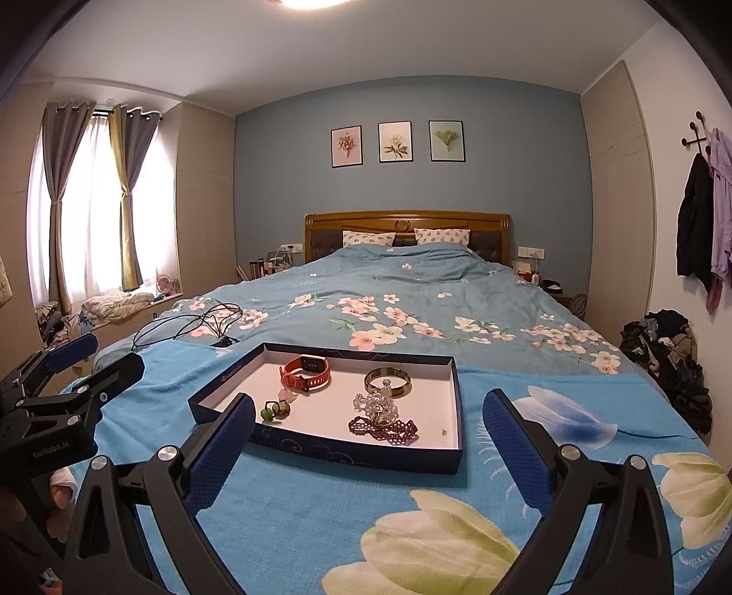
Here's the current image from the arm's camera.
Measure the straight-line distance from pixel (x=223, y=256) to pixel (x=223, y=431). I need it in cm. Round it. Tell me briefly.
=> Roughly 305 centimetres in a straight line.
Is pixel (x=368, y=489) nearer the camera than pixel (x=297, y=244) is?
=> Yes
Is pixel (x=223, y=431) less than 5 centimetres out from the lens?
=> No
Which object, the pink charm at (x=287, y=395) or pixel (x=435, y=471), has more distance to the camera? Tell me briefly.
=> the pink charm at (x=287, y=395)
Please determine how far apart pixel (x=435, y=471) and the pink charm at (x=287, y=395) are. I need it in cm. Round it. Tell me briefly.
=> About 20 centimetres.
